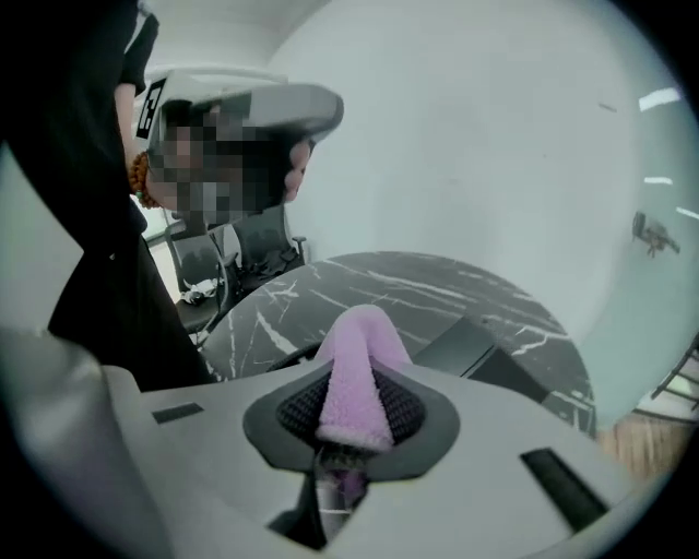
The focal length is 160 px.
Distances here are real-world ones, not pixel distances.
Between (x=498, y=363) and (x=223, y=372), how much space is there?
0.376 m

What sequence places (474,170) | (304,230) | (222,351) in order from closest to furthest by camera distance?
(222,351) < (474,170) < (304,230)

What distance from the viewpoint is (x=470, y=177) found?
0.523 metres

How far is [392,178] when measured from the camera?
0.746 metres

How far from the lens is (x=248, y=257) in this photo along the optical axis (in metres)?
1.390

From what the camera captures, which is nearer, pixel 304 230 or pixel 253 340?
pixel 253 340

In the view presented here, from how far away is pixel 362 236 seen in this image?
39.86 inches

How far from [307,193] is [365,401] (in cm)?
142.7

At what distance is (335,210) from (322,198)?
162 mm

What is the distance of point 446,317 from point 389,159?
0.781 metres

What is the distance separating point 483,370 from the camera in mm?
119

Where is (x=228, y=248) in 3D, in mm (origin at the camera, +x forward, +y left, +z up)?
(1259, 1111, 261)

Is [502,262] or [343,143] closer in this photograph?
[502,262]

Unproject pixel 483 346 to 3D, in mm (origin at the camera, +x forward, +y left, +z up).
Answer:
(134, -130, -69)

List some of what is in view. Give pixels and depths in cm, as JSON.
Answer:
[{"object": "phone", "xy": [481, 361], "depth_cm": 12.6}, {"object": "cloth", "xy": [355, 383], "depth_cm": 8.2}]

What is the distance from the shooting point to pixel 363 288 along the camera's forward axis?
1.412ft

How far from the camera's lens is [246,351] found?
257 mm

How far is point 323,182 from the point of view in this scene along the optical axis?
1068 mm
